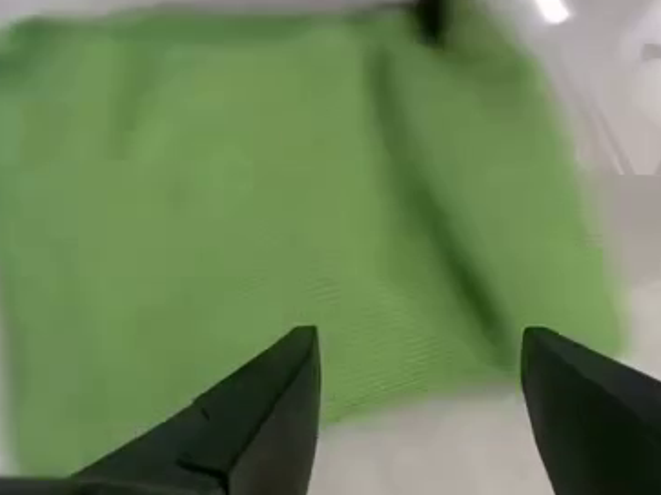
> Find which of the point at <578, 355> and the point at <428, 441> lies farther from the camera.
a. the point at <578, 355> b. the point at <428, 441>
b.
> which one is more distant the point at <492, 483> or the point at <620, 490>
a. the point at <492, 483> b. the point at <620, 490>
a.
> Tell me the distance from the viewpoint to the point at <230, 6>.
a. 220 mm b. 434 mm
a.
